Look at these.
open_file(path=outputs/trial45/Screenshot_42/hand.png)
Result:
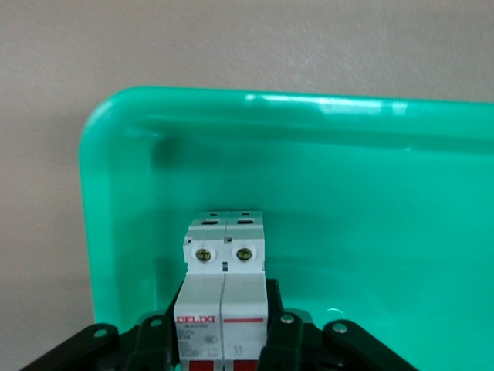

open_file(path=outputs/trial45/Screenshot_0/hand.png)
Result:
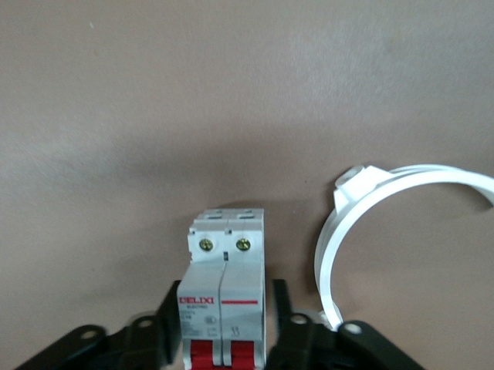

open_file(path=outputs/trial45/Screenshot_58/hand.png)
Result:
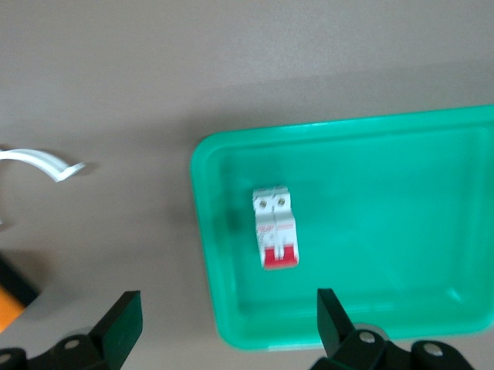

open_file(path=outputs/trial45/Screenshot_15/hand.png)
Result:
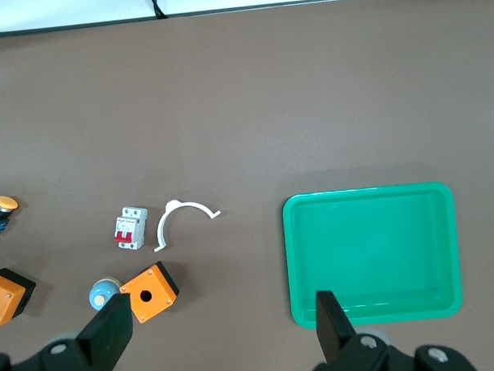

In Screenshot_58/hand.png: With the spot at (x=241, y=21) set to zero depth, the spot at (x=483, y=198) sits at 4.4 centimetres.
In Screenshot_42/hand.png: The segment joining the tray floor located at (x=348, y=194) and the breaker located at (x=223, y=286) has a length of 8.3 centimetres.
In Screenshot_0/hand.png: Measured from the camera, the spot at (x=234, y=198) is 17.3 centimetres away.
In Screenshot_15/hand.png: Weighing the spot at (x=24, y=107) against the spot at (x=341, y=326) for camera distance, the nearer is the spot at (x=341, y=326).
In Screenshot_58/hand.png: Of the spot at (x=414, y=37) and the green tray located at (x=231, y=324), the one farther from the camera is the green tray located at (x=231, y=324).
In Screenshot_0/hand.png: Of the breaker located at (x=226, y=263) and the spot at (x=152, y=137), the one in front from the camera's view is the breaker located at (x=226, y=263).
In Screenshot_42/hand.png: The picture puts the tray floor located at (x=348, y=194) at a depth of 16.1 centimetres.
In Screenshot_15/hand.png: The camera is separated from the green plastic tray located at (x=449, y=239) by 61.0 centimetres.
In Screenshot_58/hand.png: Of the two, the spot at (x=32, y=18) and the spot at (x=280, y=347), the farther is the spot at (x=280, y=347).
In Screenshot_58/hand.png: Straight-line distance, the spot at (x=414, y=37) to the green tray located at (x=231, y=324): 36.1 centimetres.
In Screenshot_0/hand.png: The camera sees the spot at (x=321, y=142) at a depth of 16.3 centimetres.
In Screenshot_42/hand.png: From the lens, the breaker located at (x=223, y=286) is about 12.4 centimetres away.
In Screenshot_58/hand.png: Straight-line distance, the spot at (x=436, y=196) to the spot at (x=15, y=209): 46.7 centimetres.
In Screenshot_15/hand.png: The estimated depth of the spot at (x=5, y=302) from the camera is 57.1 centimetres.
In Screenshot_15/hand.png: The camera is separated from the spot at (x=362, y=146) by 62.8 centimetres.
